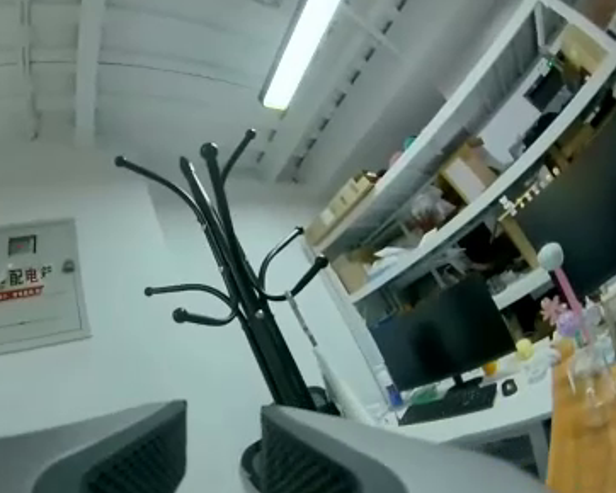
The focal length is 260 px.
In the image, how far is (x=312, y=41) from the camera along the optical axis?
1.228m

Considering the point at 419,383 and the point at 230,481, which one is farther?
the point at 419,383

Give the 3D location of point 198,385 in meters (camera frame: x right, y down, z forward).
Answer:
(-0.376, 0.515, 0.802)

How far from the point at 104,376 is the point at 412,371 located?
1.382m

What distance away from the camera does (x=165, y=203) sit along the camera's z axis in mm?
1454

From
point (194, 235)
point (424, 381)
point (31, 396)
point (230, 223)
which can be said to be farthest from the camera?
point (194, 235)

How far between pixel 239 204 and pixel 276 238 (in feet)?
1.305

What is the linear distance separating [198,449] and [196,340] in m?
0.411

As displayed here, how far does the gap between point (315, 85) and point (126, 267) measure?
199.0 cm

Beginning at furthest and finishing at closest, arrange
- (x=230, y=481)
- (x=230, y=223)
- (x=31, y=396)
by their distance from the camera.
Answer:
(x=230, y=481), (x=31, y=396), (x=230, y=223)

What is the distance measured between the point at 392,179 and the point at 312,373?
1174mm

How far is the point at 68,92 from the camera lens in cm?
97.0

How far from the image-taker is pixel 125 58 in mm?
1072

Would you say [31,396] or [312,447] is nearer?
[312,447]

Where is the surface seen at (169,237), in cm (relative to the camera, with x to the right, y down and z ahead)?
(-76.4, -6.5, 129.7)

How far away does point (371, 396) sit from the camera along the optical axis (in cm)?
154.5

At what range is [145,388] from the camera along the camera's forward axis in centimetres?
67.2

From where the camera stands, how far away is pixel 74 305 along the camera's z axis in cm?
65.6

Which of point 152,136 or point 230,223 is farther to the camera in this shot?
point 152,136

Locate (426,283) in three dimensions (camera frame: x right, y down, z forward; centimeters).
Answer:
(105.5, 30.4, 233.5)

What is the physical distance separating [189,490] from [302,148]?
9.109 feet

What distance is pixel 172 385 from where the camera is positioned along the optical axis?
2.429 ft

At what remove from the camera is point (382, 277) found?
1628mm
